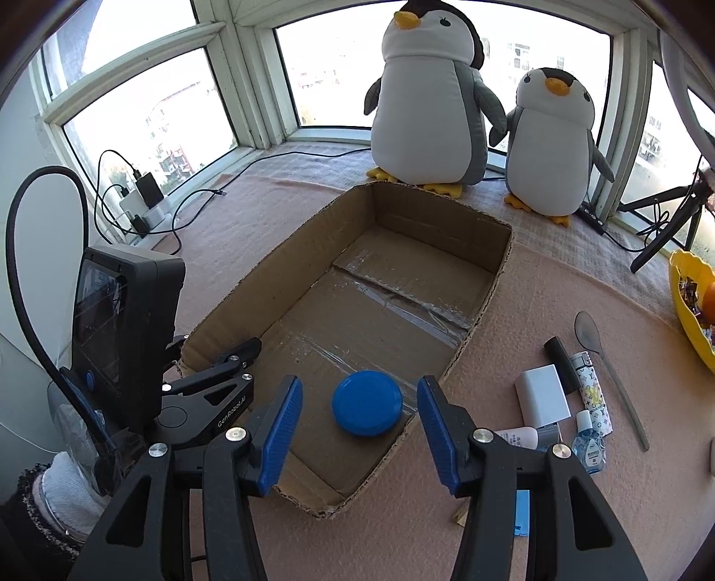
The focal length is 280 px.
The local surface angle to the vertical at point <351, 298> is 89°.
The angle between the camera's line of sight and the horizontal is 50°.
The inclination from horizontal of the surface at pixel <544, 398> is 1°.
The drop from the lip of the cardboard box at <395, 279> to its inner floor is 0.056 meters.
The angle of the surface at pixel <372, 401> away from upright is 85°.
